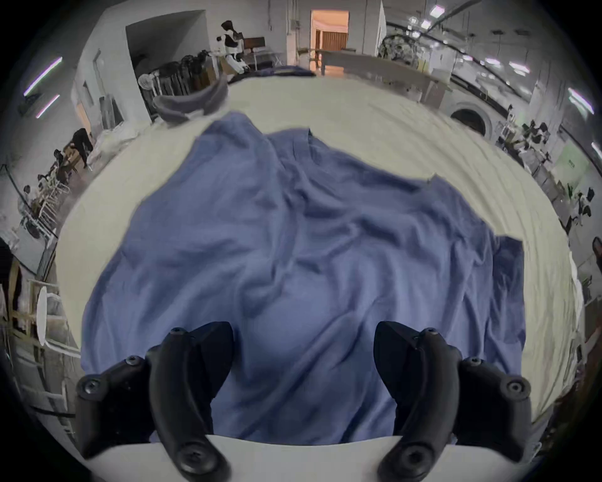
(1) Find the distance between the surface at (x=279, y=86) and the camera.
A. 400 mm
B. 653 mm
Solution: A
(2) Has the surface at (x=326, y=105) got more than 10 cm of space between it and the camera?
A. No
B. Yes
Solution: B
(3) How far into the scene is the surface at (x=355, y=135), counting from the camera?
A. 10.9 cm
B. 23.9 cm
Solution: B
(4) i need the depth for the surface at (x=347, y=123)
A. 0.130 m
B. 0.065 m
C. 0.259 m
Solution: C
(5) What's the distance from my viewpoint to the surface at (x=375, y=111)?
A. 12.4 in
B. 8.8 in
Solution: A
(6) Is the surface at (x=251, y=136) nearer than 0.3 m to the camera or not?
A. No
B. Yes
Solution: B
